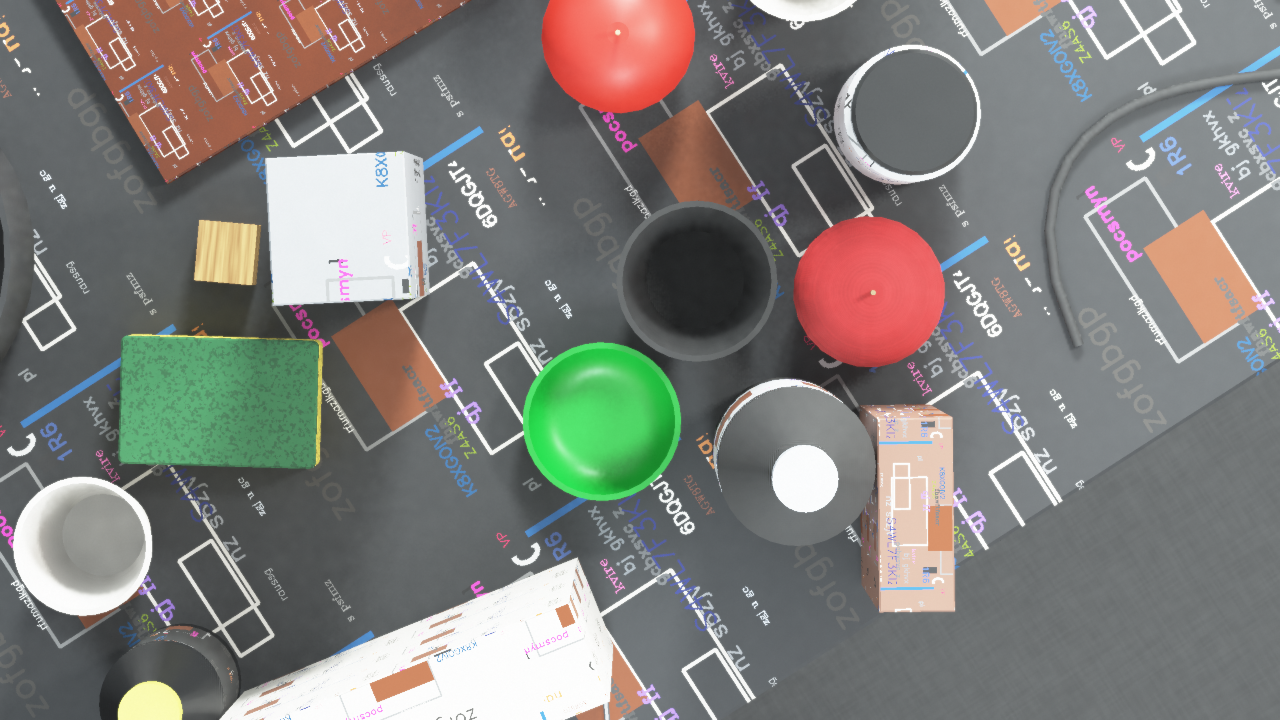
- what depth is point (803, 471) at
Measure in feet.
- I'd estimate 6.9 feet.
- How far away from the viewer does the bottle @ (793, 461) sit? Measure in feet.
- Approximately 6.9 feet.
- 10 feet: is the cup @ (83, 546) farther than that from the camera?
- No
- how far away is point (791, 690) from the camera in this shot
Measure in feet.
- I'd say 10.5 feet.
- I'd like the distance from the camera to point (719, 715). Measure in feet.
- I'd estimate 7.9 feet.
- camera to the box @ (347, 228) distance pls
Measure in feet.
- 7.3 feet or so.
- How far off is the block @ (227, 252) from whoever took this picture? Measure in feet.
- Depth: 7.8 feet.
